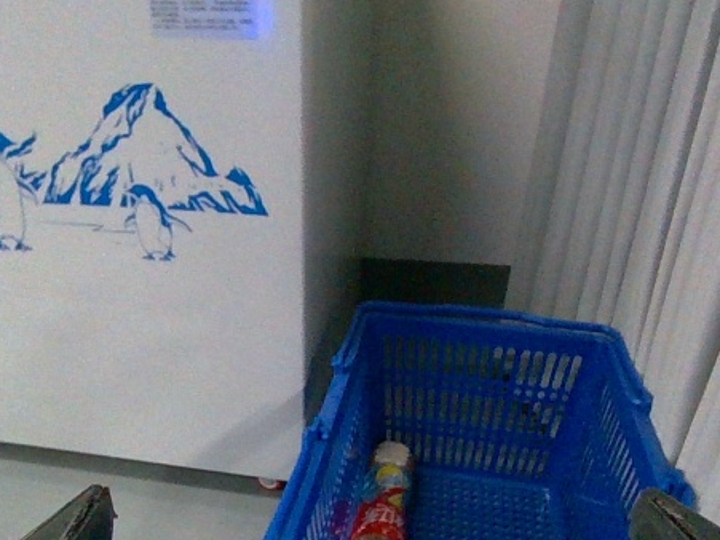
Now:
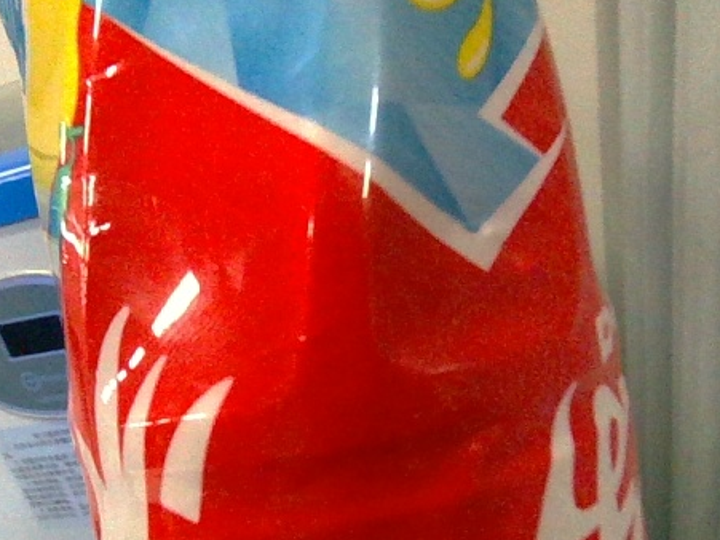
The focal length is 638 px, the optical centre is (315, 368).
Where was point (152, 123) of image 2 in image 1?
out of view
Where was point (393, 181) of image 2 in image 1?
out of view
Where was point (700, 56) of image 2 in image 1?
out of view
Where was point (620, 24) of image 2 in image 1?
out of view
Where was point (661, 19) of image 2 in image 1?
out of view
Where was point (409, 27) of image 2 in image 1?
out of view
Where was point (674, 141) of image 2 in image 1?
out of view
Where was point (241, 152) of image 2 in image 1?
out of view
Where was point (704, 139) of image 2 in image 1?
out of view
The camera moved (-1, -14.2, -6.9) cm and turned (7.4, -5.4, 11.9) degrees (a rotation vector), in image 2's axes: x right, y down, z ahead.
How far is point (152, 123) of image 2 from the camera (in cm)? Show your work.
Match in image 1: out of view, so can't triangulate
Depth ≈ 6.3 cm
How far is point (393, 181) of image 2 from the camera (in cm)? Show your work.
Match in image 1: out of view, so can't triangulate
Depth ≈ 6.0 cm
